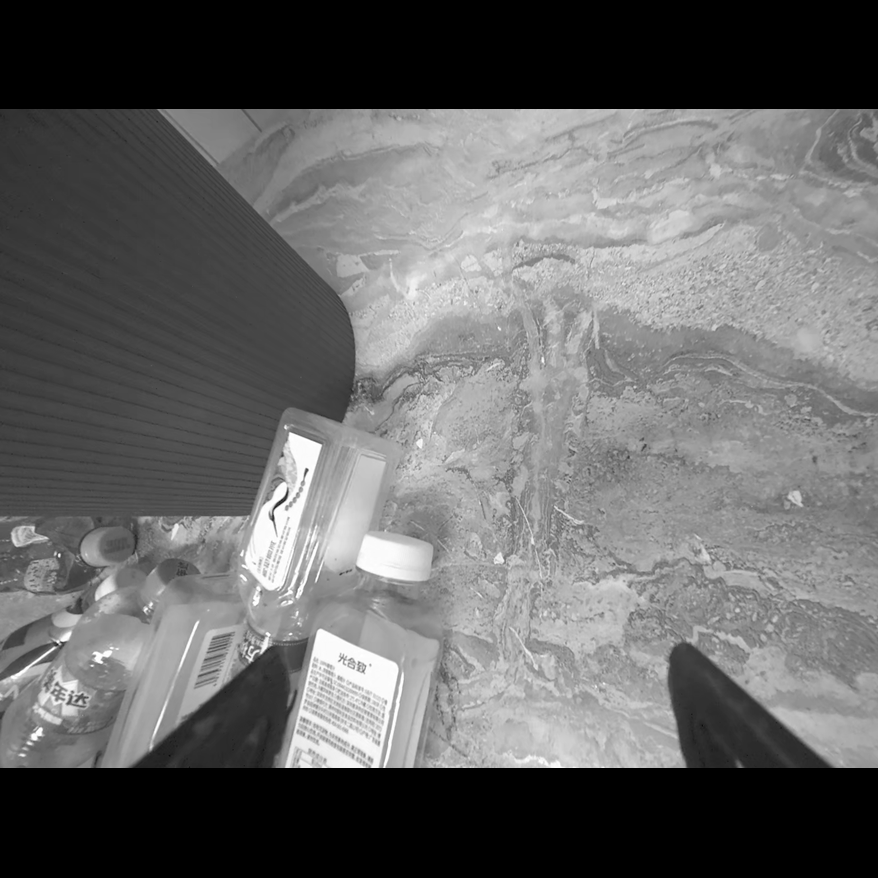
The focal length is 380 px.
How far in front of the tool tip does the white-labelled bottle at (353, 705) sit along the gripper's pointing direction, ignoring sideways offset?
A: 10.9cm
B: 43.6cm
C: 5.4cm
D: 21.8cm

C

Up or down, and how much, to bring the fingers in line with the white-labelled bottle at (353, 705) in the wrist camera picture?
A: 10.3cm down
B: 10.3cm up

A

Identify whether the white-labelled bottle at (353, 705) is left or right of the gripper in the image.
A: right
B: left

B

